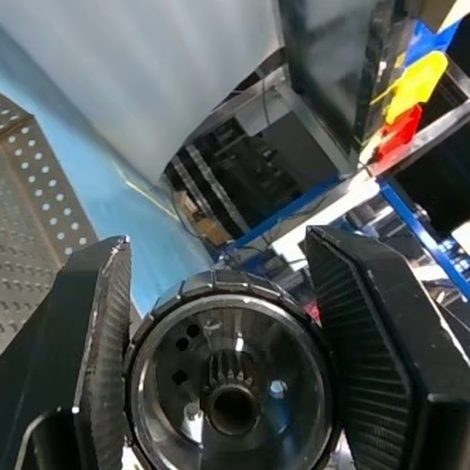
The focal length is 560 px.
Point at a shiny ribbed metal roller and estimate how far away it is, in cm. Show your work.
Position in the image: (231, 407)
Opposite edges: (128, 393), (333, 385)
Apparent size = √((333 − 128)² + (393 − 385)²) = 205 px
Physical size ≈ 3.1 cm
Distance = focal length × physical size / apparent size = 560 × 3.1 / 205 = 8.5 cm
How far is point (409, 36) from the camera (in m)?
0.70
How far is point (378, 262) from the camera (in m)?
0.08
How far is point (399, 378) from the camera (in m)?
0.06
